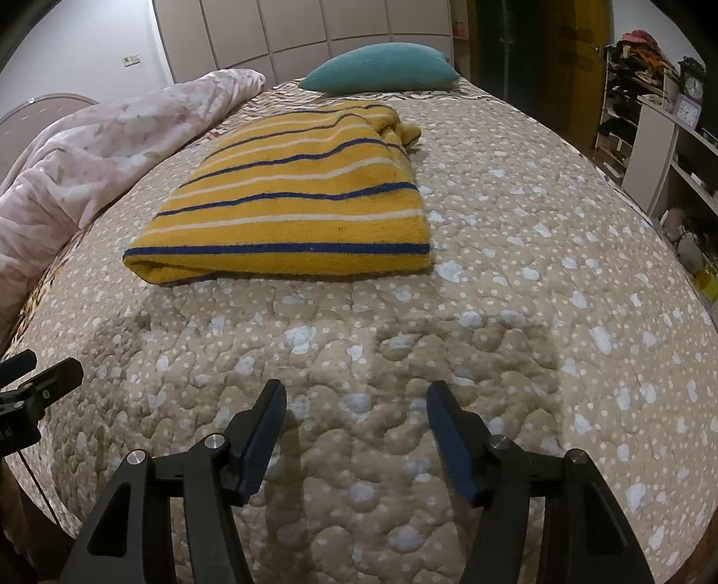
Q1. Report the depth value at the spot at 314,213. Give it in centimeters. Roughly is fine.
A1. approx. 18 centimeters

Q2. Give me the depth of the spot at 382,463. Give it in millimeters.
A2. approx. 120 millimeters

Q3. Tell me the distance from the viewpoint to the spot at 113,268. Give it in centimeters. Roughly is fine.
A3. approx. 25 centimeters

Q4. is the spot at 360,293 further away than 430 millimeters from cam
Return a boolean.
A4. false

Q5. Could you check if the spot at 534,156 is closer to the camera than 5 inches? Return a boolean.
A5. false

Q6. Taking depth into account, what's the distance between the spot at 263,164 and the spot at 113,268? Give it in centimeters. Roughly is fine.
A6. approx. 24 centimeters

